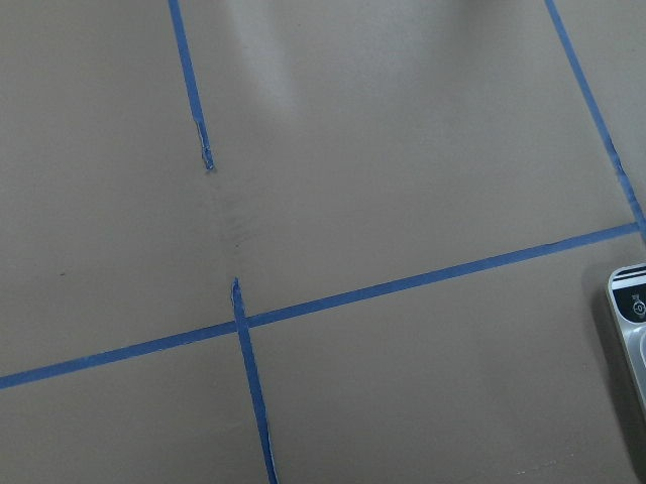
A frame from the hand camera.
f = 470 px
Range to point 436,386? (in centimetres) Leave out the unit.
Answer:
41.7
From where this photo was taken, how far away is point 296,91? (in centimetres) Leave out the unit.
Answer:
47.2
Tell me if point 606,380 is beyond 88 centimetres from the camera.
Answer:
no
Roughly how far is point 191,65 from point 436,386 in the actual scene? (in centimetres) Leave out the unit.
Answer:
38.9
